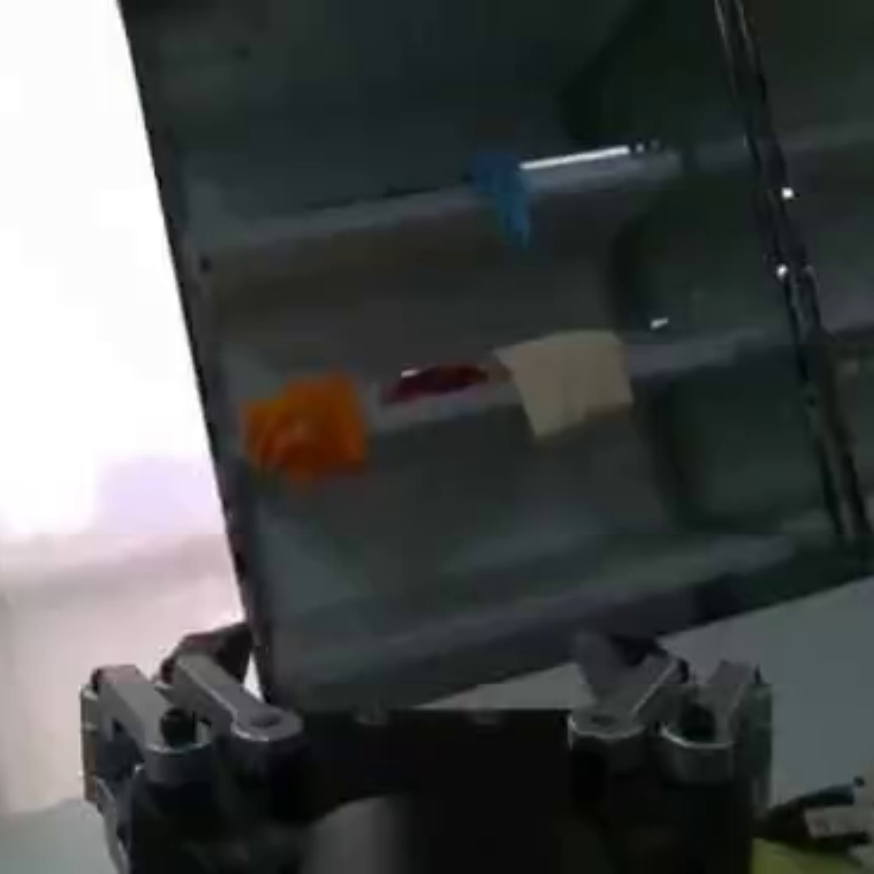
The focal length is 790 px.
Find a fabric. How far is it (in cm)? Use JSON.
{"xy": [566, 369], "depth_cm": 129.0}
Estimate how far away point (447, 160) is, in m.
1.709
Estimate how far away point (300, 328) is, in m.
1.624
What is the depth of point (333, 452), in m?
1.208
